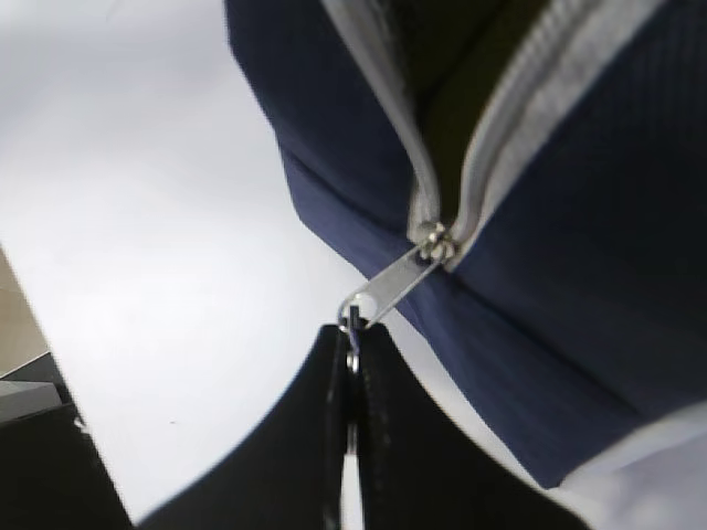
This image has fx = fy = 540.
Can you measure the surface at <230, 71> to the surface at <204, 353>? Roughly is fine. Don't use digits.
=> fourteen centimetres
depth from camera for the surface at <17, 178>
Roughly is fine. Don't use digits.
=> twenty-five centimetres
From this vantage point, how far off is the surface at <33, 147>? Roughly is fine. Don't use digits.
=> twenty-five centimetres
Let me know the depth of the surface at <204, 353>. Roughly is fine. Don't use digits.
=> twenty-two centimetres
I need the actual distance from the surface at <355, 335> to the surface at <17, 178>, not the on-screen one. Roughly is fine. Don't use digits.
=> twenty-one centimetres
the camera and the surface at <98, 219> more than 50 centimetres apart? Reply YES or NO.
=> NO
distance from the surface at <98, 219> to the surface at <33, 147>? Roughly is fine. Don't use digits.
=> five centimetres
Who is nearer to the camera, the surface at <355, 335> or the surface at <230, 71>?
=> the surface at <355, 335>
